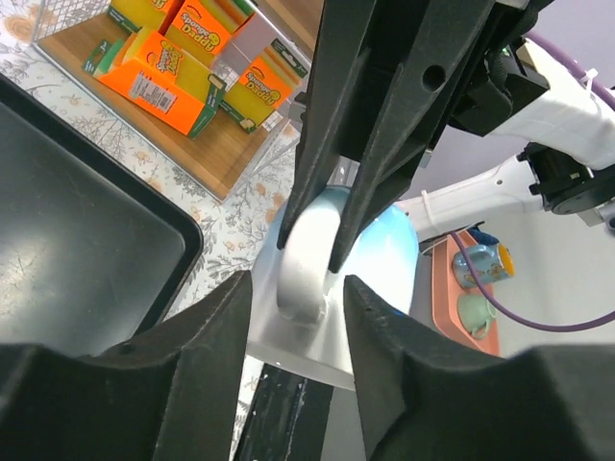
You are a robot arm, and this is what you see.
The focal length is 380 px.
**Please tell me the depth of the spot at pixel x=477, y=201 as seen from the camera. Report lengths in millimeters. Tell me briefly.**
About 483mm from the camera.

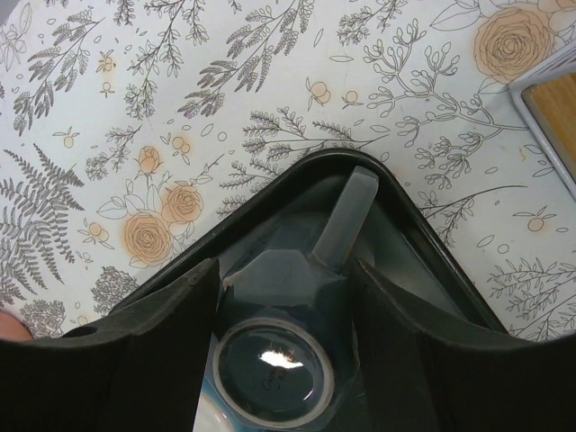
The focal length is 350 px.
**Please tell me the depth of the spot at pixel x=147, y=152 as seen from the camera. Report lengths in millimeters. Tell me briefly.**
About 246mm from the camera.

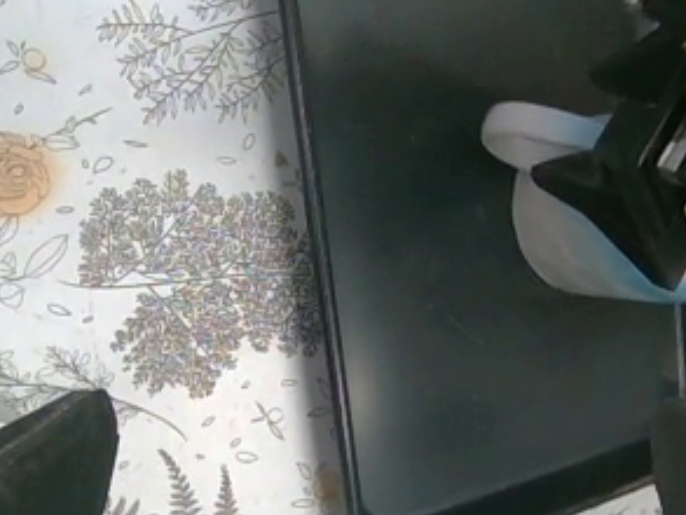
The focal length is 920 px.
**Please tell me the depth of the spot at pixel x=24, y=167 as seen from the camera. Report lengths in millimeters. Tell me briefly.**
About 340mm from the camera.

